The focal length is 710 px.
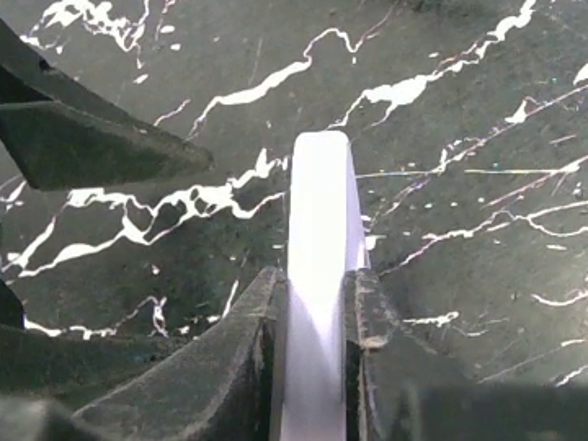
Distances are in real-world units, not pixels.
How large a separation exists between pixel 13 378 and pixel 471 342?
16.6 cm

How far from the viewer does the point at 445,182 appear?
0.966 feet

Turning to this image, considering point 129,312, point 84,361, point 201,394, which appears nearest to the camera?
point 201,394

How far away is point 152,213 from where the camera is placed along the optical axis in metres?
0.343

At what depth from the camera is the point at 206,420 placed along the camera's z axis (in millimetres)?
70

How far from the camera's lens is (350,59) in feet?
1.056

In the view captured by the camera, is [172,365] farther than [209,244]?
No

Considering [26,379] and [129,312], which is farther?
[129,312]

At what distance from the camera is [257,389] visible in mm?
96

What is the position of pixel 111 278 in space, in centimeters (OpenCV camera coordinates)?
(-8.5, 2.7, 34.5)

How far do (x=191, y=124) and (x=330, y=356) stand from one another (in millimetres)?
230

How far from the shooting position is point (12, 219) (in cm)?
37.3

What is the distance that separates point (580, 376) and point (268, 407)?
0.627ft

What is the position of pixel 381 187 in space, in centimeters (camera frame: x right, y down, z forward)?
(3.8, -1.5, 30.4)

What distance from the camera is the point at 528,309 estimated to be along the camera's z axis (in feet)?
0.892

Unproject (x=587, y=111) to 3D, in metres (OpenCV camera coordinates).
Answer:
(0.120, -0.044, 0.278)

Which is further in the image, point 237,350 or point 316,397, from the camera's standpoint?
point 316,397

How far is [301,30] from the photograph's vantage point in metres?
0.334

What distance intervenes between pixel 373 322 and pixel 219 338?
0.91 inches

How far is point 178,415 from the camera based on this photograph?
75 millimetres

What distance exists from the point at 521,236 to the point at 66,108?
180mm

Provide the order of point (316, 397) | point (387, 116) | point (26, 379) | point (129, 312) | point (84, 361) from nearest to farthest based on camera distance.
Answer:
point (316, 397)
point (26, 379)
point (84, 361)
point (387, 116)
point (129, 312)

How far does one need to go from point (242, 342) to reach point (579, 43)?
241mm
